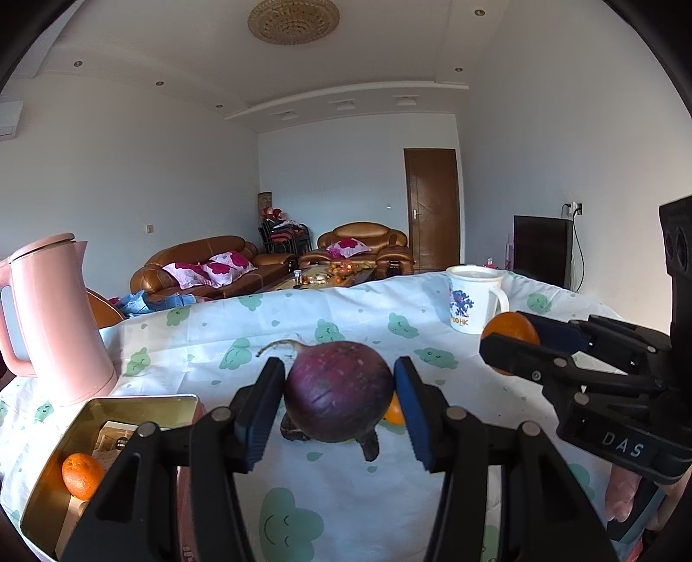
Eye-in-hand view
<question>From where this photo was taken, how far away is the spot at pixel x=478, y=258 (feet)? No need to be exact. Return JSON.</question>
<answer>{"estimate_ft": 11}</answer>
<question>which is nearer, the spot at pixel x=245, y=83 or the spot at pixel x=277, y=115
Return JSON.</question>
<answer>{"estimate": "spot at pixel x=245, y=83"}</answer>
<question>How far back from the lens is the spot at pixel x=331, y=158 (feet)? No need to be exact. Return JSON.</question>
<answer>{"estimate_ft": 13}</answer>
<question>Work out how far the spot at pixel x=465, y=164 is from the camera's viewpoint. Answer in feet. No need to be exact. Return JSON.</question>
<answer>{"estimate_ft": 11}</answer>
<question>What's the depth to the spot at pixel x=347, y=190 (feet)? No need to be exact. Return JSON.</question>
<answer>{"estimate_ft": 14}</answer>
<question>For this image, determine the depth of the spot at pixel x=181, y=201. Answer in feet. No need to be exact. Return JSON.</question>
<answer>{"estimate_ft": 9}</answer>
